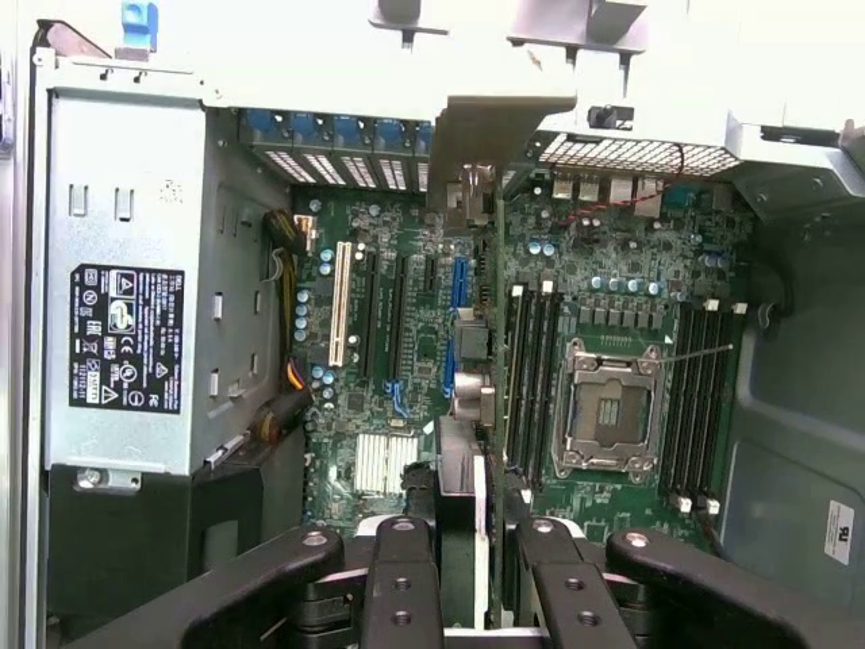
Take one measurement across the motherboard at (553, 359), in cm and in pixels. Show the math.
Actual size ≈ 31.7 cm
Edges: (293, 352), (733, 364)
Size in the image = √((733 - 293)² + (364 - 352)²) = 440 px
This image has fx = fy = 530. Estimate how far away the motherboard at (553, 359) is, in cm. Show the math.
Depth = focal length × actual size / size in the image = 530 × 31.7 / 440 = 38.2 cm
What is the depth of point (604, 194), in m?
0.360
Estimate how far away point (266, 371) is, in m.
0.353
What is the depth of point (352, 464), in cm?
38.7
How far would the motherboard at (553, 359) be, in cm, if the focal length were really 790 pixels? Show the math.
Depth = focal length × actual size / size in the image = 790 × 31.7 / 440 = 56.9 cm
